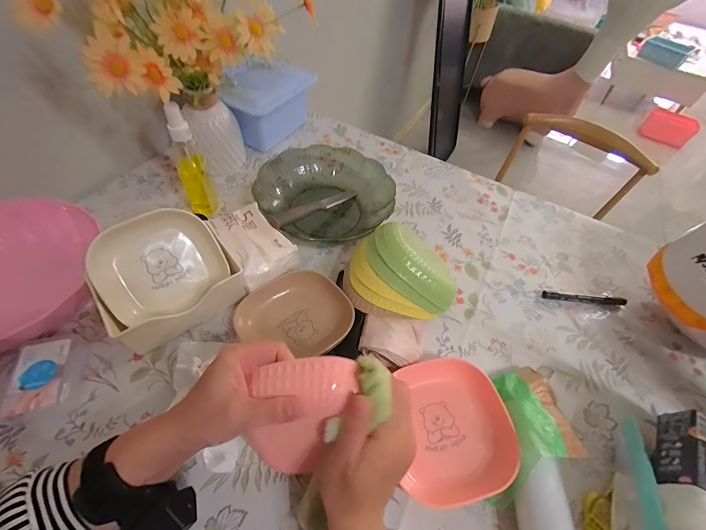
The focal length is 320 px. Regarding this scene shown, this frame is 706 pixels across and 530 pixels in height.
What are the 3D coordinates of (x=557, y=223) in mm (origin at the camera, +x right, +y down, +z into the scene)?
(408, -83, 635)

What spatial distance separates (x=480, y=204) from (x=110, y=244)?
0.616 meters

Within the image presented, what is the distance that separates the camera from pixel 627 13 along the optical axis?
1.560 metres

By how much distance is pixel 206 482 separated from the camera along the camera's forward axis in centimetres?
33.4

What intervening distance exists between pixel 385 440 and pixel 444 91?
184.7cm

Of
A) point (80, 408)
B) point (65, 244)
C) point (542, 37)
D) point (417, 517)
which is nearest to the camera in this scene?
point (417, 517)

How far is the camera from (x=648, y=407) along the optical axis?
0.425 metres

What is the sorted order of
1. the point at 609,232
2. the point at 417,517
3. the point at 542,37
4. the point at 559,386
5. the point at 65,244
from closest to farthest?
the point at 417,517 < the point at 559,386 < the point at 65,244 < the point at 609,232 < the point at 542,37

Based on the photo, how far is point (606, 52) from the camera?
1.751m

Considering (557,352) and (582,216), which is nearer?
(557,352)

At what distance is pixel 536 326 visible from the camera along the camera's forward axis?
0.487 meters

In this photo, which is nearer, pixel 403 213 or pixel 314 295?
pixel 314 295

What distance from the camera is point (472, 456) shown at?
360 millimetres

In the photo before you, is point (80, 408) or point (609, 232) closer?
point (80, 408)

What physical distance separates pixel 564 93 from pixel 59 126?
2464 mm

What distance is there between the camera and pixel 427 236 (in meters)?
0.581

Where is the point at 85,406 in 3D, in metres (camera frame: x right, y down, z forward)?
(-0.309, 0.164, 0.368)

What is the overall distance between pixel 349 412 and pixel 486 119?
2.563 m

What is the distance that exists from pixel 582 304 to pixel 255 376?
51.0 cm

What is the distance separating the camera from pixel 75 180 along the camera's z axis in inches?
25.02

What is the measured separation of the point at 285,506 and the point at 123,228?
362mm

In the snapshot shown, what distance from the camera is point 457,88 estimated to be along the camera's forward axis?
1.751 metres

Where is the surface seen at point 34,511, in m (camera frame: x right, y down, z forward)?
(-0.252, 0.195, 0.251)
